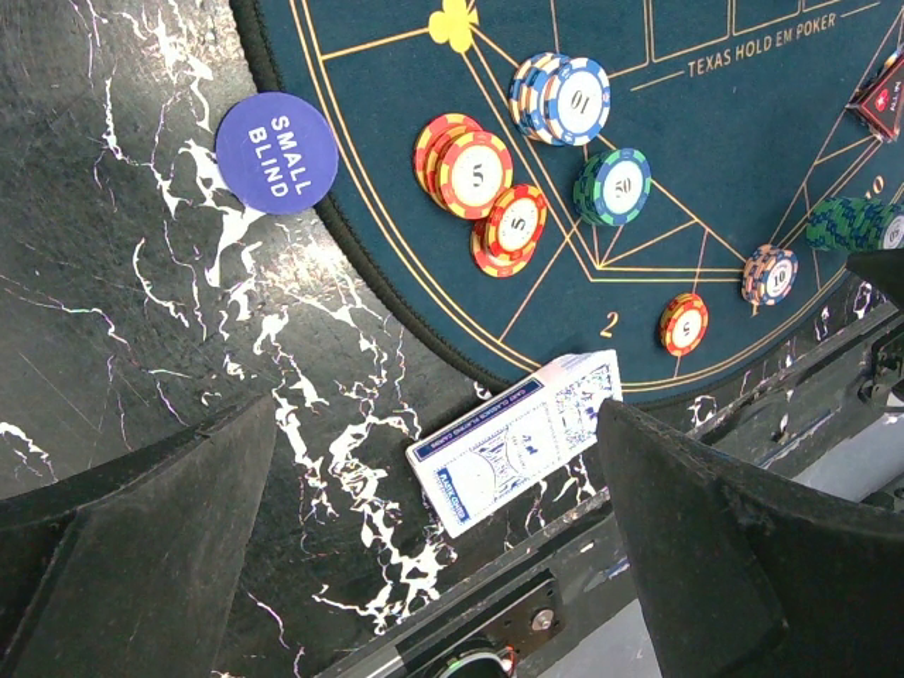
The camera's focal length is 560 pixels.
From the end effector fingertips to the teal chip near (615, 185) it is 196mm.
Measured from the camera, the card box near (516, 437) is 323mm away.
To line up with the card box near (516, 437), the gripper must shift right.
